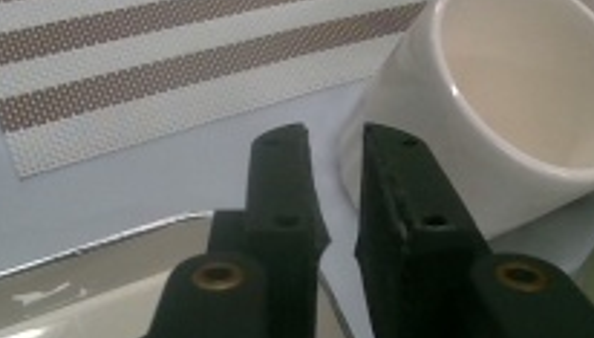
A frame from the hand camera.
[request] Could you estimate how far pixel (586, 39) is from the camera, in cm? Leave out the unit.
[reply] 17.4
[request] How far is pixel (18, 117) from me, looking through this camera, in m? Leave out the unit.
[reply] 0.178
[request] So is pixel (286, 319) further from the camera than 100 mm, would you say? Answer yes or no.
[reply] No
